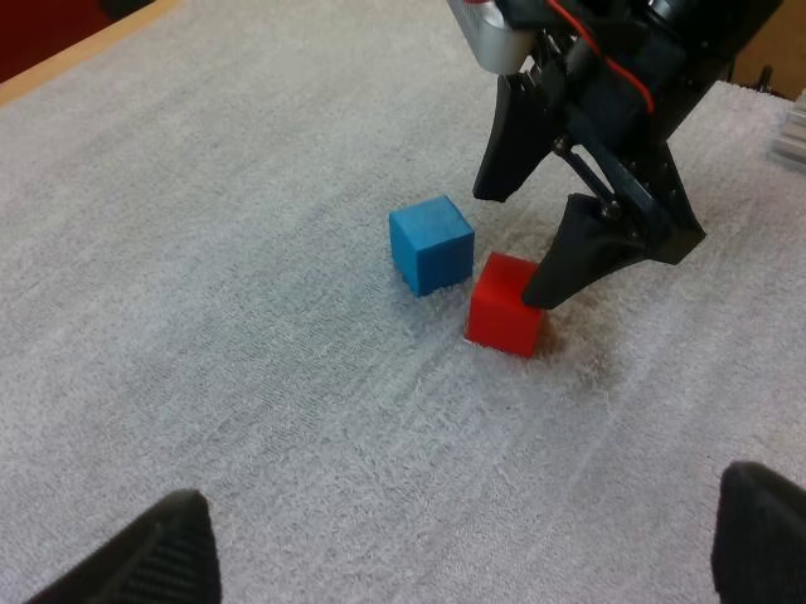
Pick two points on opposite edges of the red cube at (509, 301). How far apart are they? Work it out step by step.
True span: about 5.1 cm
Edges: (496, 348), (521, 260)
Span in pixels = sqrt((521 - 496)^2 + (348 - 260)^2) = 91 px
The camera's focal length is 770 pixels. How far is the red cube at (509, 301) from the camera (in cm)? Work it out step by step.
Depth = focal length * true span / span in pixels = 770 * 5.1 / 91 = 43.2 cm
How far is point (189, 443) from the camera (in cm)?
39.8
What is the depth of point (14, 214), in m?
0.53
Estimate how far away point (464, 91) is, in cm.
61.9
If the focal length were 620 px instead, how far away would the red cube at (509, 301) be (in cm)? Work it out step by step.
Depth = focal length * true span / span in pixels = 620 * 5.1 / 91 = 34.7 cm
